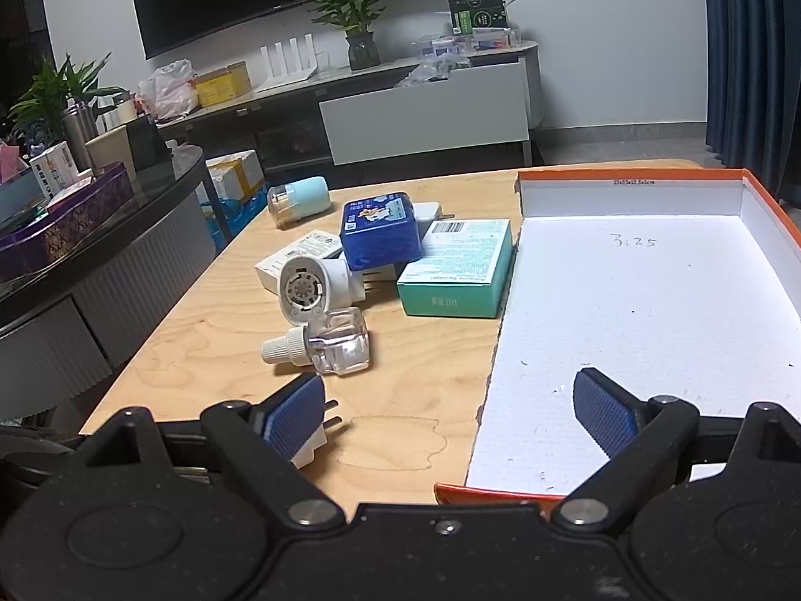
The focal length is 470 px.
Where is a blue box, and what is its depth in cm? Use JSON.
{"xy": [381, 235], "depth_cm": 33.4}
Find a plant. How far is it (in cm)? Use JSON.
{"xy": [346, 1], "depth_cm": 127.4}
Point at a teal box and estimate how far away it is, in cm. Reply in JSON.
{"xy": [457, 277], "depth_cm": 31.8}
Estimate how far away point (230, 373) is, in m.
0.310
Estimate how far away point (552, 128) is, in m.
1.709
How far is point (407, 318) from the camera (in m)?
0.334
